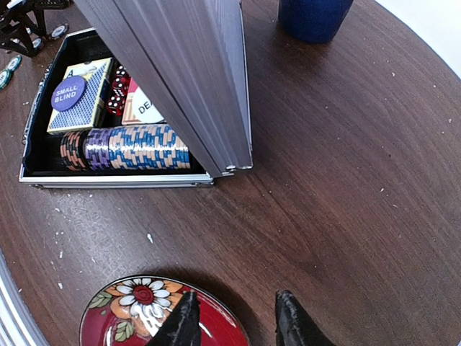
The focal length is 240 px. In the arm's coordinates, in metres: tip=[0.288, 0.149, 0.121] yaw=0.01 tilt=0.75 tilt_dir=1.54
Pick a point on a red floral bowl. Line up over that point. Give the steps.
Red floral bowl: pixel (128, 310)
Spot straight below the gripper: (232, 277)
Error right in the image: about -0.091 m
Error up in the image: about -0.035 m
Image right, in the arm's axes = (cos(yaw), sin(yaw)) = (cos(0.01), sin(0.01)) = (1.000, 0.010)
Image up, in the arm's axes = (-sin(yaw), cos(yaw)) = (-0.010, 1.000)
Move = error right * image right + error up * image up = -0.091 * (1.000, 0.010) + (-0.035) * (-0.010, 1.000) = (-0.091, -0.036) m
New position = tip + move = (0.288, 0.149) + (-0.091, -0.036) = (0.197, 0.113) m
Length of the move = sqrt((-0.091)^2 + (-0.036)^2) = 0.098 m
Already lined up (within 0.02 m)? 0.098 >= 0.02, so no
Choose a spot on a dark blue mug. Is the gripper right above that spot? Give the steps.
Dark blue mug: pixel (311, 21)
Spot straight below the gripper: (232, 277)
Error right in the image: about 0.093 m
Error up in the image: about 0.261 m
Image right, in the arm's axes = (cos(yaw), sin(yaw)) = (cos(0.01), sin(0.01)) = (1.000, 0.010)
Image up, in the arm's axes = (-sin(yaw), cos(yaw)) = (-0.010, 1.000)
Move = error right * image right + error up * image up = 0.093 * (1.000, 0.010) + 0.261 * (-0.010, 1.000) = (0.090, 0.262) m
New position = tip + move = (0.288, 0.149) + (0.090, 0.262) = (0.378, 0.411) m
Length of the move = sqrt(0.090^2 + 0.262^2) = 0.277 m
Lined up (within 0.02 m)? 0.277 >= 0.02, so no
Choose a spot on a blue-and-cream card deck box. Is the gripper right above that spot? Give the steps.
Blue-and-cream card deck box: pixel (83, 115)
Spot straight below the gripper: (232, 277)
Error right in the image: about -0.151 m
Error up in the image: about 0.146 m
Image right, in the arm's axes = (cos(yaw), sin(yaw)) = (cos(0.01), sin(0.01)) = (1.000, 0.010)
Image up, in the arm's axes = (-sin(yaw), cos(yaw)) = (-0.010, 1.000)
Move = error right * image right + error up * image up = -0.151 * (1.000, 0.010) + 0.146 * (-0.010, 1.000) = (-0.152, 0.144) m
New position = tip + move = (0.288, 0.149) + (-0.152, 0.144) = (0.136, 0.293) m
Length of the move = sqrt((-0.152)^2 + 0.144^2) = 0.209 m
Lined up (within 0.02 m)? 0.209 >= 0.02, so no
